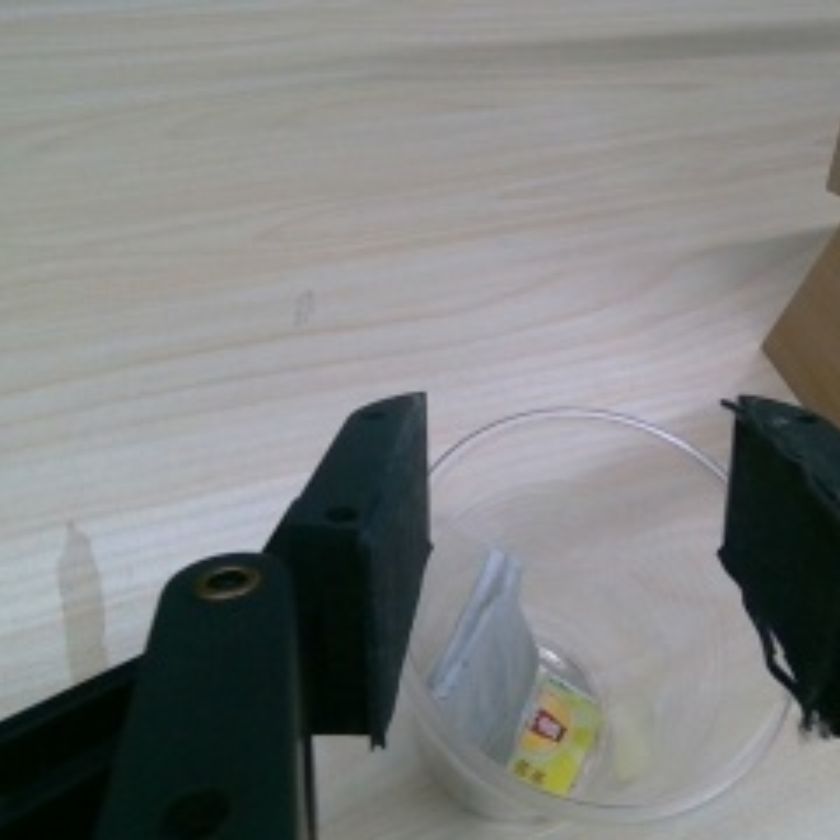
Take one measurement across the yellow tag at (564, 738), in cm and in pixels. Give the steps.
True span ≈ 1.7 cm
Endpoints: (526, 725), (589, 747)
Span in the image = √((589 − 526)² + (747 − 725)²) = 67 px
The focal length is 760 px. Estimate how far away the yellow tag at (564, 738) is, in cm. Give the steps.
Depth = focal length × true span ÷ span in the image = 760 × 1.7 ÷ 67 = 19.3 cm
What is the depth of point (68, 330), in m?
0.252
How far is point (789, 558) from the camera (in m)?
0.088
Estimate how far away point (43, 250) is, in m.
0.270
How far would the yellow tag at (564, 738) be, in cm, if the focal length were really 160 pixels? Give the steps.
Depth = focal length × true span ÷ span in the image = 160 × 1.7 ÷ 67 = 4.1 cm
